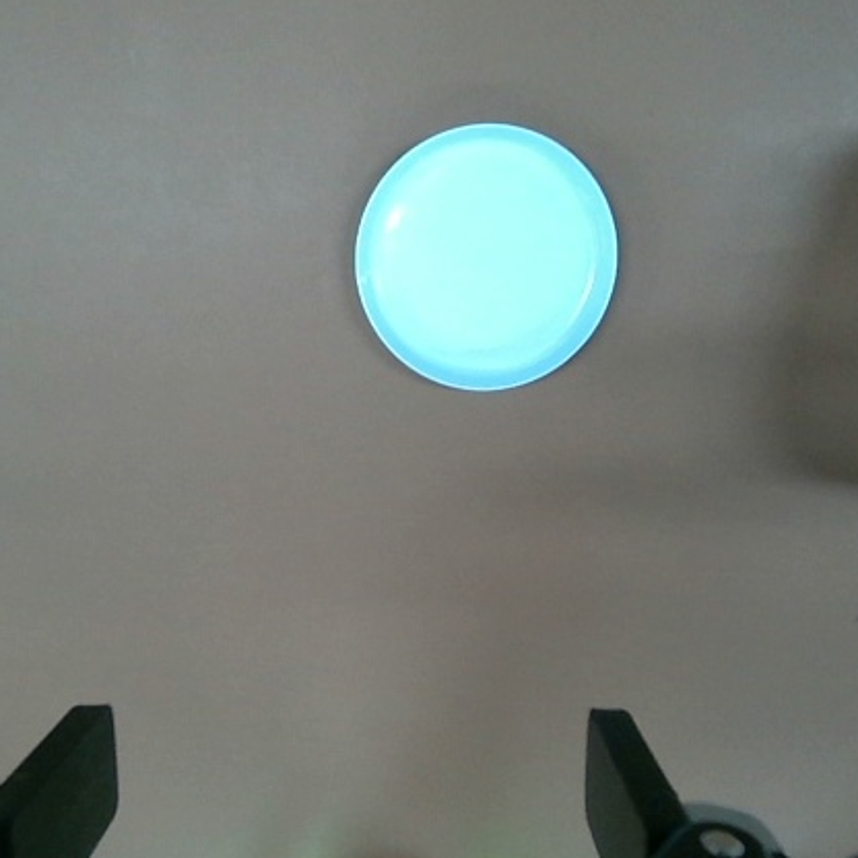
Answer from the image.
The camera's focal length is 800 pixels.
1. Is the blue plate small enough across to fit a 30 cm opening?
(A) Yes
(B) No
A
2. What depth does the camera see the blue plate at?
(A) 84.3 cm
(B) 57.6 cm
B
